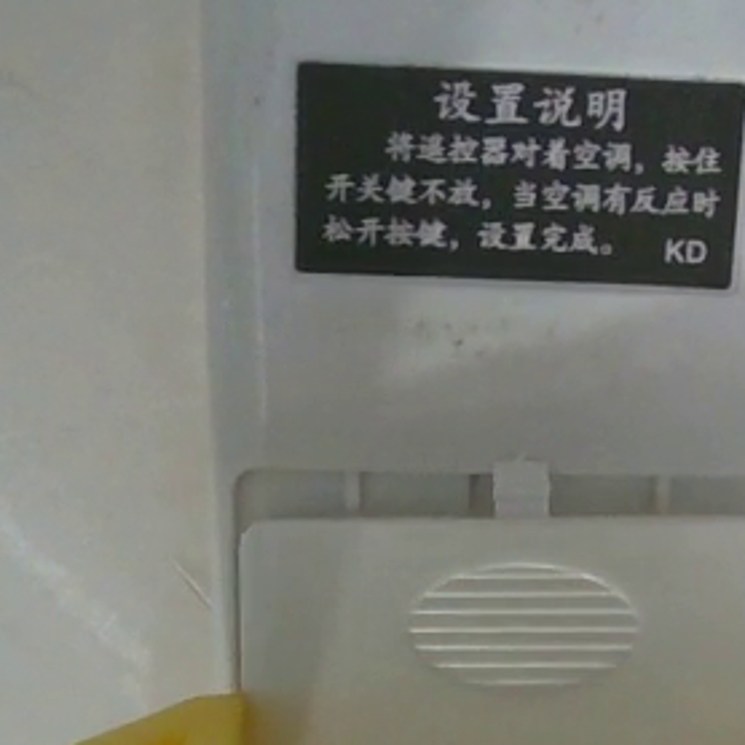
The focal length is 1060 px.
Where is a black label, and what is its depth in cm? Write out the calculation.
Position in the image: (521, 175)
Edge pixels: (297, 166), (741, 185)
Size in pixels = sqrt((741 - 297)^2 + (185 - 166)^2) = 444 px
Actual size ≈ 3.7 cm
Distance = focal length * actual size / size in pixels = 1060 * 3.7 / 444 = 8.8 cm
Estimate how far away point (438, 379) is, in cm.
8.9
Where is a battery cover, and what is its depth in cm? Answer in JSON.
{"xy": [523, 706], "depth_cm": 8.7}
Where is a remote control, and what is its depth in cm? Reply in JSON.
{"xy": [523, 9], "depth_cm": 8.5}
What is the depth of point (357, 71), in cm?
8.6
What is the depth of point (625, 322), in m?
0.089
